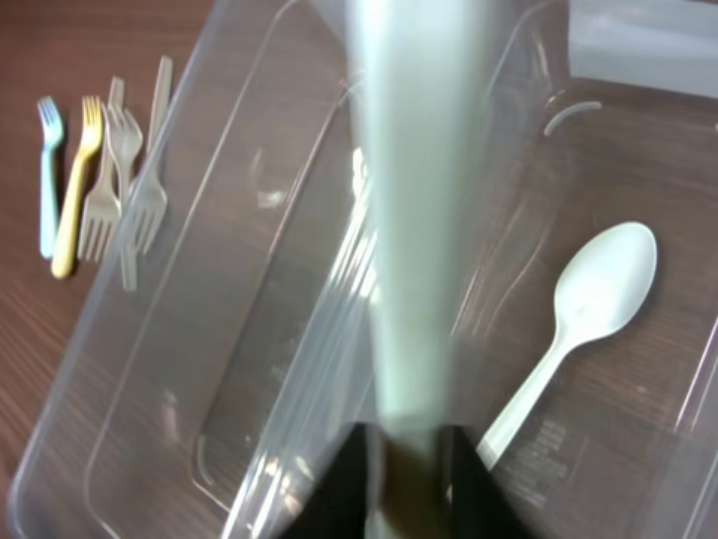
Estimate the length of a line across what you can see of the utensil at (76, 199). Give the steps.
Real span ≈ 16.2 cm
Endpoints: (62, 277), (96, 97)
Apparent span = √((96 − 62)² + (277 − 97)²) = 183 px
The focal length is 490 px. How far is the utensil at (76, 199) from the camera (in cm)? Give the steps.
Depth = focal length × real span / apparent span = 490 × 16.2 / 183 = 43.4 cm
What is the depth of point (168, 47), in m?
0.40
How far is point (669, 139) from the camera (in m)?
0.23
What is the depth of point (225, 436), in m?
0.30
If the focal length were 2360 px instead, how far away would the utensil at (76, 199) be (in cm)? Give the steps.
Depth = focal length × real span / apparent span = 2360 × 16.2 / 183 = 208.9 cm
